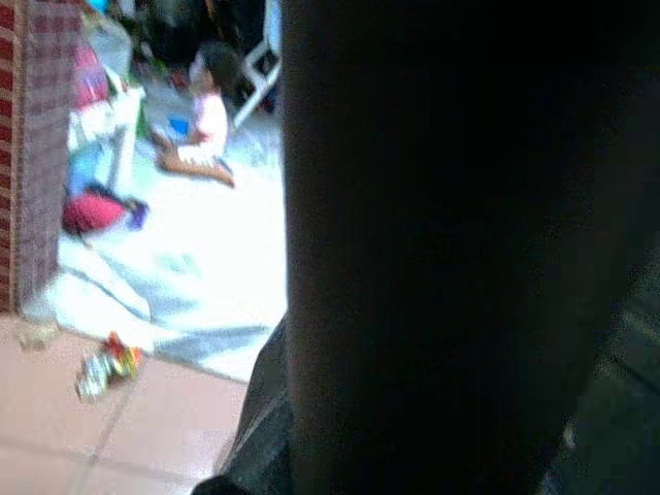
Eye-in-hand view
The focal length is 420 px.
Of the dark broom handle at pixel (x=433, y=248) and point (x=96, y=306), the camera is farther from point (x=96, y=306).
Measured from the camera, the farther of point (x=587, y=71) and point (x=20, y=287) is point (x=20, y=287).
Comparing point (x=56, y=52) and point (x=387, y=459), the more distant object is point (x=56, y=52).
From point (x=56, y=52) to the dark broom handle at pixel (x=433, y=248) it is 95.7 cm.
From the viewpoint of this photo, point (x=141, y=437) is 86.6 cm away.
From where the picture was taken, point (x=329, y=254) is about 6.3 cm away.
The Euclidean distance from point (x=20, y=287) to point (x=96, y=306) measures 17.9 cm.
